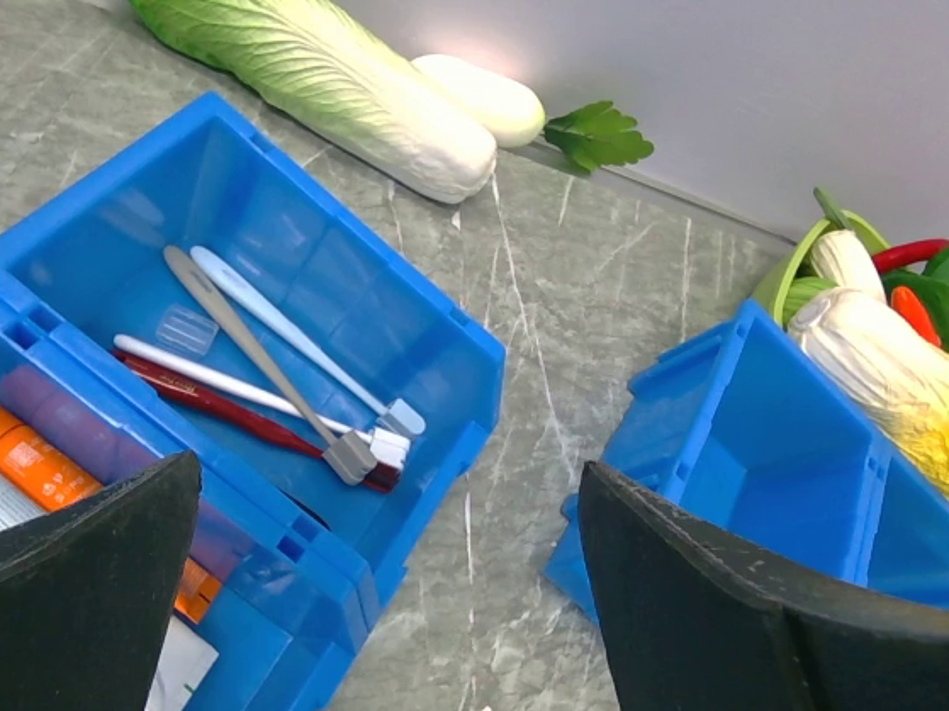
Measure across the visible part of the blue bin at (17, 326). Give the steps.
Physical span ≈ 24.0 cm
Opposite edges: (43, 208), (368, 633)
Span in the image = sqrt((368 - 43)^2 + (633 - 208)^2) = 535 px
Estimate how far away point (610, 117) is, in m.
0.563
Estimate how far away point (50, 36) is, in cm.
43.0
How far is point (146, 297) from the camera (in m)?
0.393
